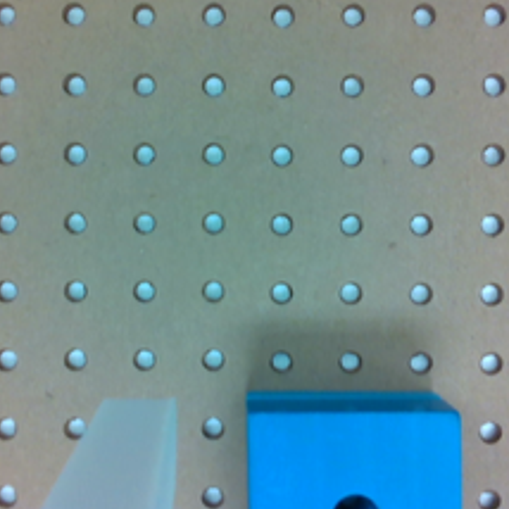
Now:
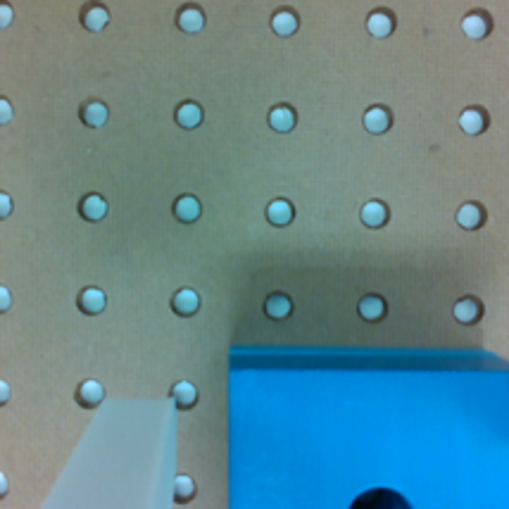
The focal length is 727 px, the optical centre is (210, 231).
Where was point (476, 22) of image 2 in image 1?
[422, 153]
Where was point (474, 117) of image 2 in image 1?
[421, 221]
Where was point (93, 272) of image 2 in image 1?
[145, 339]
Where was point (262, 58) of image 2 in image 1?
[266, 181]
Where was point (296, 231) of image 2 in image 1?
[293, 307]
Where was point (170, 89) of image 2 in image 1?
[199, 205]
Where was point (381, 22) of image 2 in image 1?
[352, 154]
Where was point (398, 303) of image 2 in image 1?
[369, 358]
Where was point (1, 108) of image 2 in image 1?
[76, 219]
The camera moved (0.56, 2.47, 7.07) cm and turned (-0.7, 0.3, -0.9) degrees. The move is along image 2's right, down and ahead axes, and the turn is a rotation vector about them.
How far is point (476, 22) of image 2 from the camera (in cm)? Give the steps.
Same point in image 1: (422, 153)
Lens distortion: small
Corrected for the turn = (422, 153) rotated by (0.7, -0.3, 0.9) degrees = (419, 147)
Parallax in y = 147 - 22 = 125 px
Pixels from centre = 147 - 231 = -84 px
Depth = (focal length * move down - pixels from centre * move ahead) / parallax = (727 * 2.47 - (-84) * 7.07) / 125 = (1795.69 - (-593.88)) / 125 = 2389.57 / 125 = 19.1 cm
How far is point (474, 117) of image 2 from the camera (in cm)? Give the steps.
Same point in image 1: (421, 221)
Lens distortion: small
Corrected for the turn = (421, 221) rotated by (0.7, -0.3, 0.9) degrees = (417, 215)
Parallax in y = 215 - 117 = 98 px
Pixels from centre = 215 - 231 = -16 px
Depth = (focal length * move down - pixels from centre * move ahead) / parallax = (727 * 2.47 - (-16) * 7.07) / 98 = (1795.69 - (-113.12)) / 98 = 1908.81 / 98 = 19.5 cm
